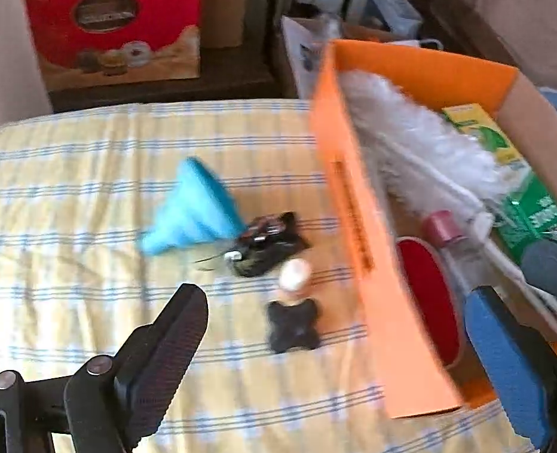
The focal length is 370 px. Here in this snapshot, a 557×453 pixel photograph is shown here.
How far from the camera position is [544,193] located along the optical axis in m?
0.29

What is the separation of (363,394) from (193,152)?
243 mm

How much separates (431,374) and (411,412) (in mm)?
50

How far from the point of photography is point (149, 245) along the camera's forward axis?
260 millimetres

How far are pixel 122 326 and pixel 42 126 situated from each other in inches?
9.01

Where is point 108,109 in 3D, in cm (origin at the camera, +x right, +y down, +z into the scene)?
(-17.8, -11.4, 33.6)

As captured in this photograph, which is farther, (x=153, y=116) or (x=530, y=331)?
(x=153, y=116)

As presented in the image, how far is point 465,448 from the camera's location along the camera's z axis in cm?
20.9

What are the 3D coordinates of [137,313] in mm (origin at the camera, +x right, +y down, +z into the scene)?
(-101, 62, 244)

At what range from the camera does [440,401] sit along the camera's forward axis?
16.1cm

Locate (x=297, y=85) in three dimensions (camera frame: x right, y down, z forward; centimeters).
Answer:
(2.9, -24.1, 59.8)

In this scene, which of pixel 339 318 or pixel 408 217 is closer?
pixel 339 318

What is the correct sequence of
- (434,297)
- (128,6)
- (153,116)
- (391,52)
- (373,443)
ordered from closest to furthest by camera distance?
1. (373,443)
2. (434,297)
3. (391,52)
4. (153,116)
5. (128,6)

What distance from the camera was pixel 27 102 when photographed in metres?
0.45

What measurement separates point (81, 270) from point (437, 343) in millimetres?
265

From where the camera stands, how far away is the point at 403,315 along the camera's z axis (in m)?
0.19

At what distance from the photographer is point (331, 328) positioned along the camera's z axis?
25.6cm

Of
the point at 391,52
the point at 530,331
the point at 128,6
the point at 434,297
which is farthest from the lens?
the point at 128,6

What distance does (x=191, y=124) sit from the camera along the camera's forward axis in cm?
34.0

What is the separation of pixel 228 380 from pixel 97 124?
262 mm

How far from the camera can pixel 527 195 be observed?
0.29 metres

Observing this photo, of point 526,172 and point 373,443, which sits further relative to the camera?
point 526,172

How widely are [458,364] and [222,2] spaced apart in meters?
0.69
